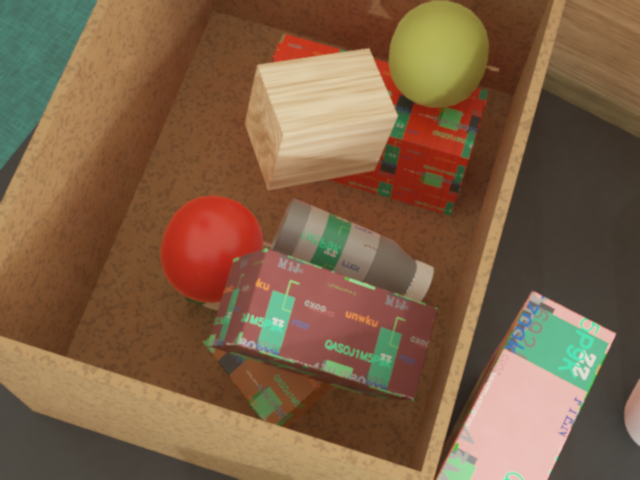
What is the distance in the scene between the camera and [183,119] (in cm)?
90.4

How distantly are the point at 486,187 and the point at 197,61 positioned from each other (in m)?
0.282

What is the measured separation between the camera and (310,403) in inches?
29.41

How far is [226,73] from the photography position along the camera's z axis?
92.2 cm

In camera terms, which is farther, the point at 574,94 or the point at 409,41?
the point at 574,94

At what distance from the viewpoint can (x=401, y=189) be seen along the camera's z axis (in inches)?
33.58

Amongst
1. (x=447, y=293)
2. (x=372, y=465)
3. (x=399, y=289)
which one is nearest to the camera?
(x=372, y=465)

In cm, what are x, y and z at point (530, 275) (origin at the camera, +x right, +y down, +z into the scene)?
(17.5, 3.0, 85.6)

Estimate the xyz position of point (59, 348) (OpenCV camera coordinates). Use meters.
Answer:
(-0.204, 0.085, 0.803)

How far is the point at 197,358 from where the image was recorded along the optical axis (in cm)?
82.4

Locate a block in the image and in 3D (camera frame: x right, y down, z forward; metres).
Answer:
[318,118], at (-0.001, -0.083, 0.701)

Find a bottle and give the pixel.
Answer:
[350,250]

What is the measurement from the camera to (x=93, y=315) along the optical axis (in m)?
0.836

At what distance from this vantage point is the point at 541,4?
790 mm

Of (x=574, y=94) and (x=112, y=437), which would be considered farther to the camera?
(x=574, y=94)

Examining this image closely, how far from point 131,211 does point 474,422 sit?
39.1cm

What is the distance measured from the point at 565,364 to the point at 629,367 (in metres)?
0.238

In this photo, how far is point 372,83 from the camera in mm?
724

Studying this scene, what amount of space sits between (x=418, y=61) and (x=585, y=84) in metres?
0.261
